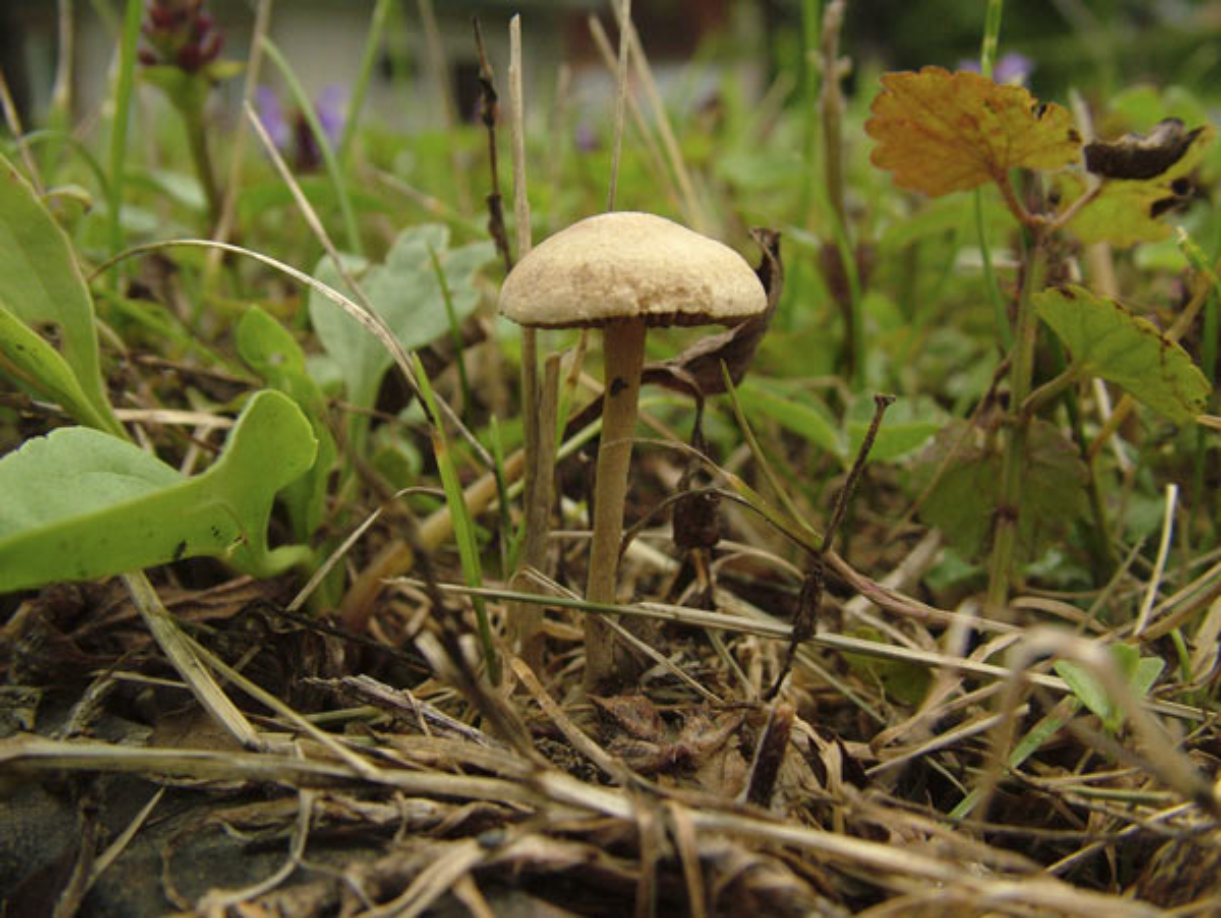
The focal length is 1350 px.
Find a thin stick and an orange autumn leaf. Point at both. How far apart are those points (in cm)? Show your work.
Thin stick: pixel (528, 383), depth ~ 17.2 cm
Orange autumn leaf: pixel (963, 131), depth ~ 16.4 cm
Offset across the image ~ 6.1 cm
Depth offset = 17.2 - 16.4 = 0.8 cm
Distance = sqrt(offset across the image**2 + depth offset**2) = sqrt(6.1**2 + 0.8**2) = 6.2 cm
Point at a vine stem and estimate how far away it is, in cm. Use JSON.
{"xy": [1018, 432], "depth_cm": 17.0}
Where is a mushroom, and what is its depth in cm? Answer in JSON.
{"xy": [623, 306], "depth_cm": 13.6}
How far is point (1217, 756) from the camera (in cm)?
15.2
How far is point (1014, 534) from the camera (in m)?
0.174
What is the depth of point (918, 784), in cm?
15.4
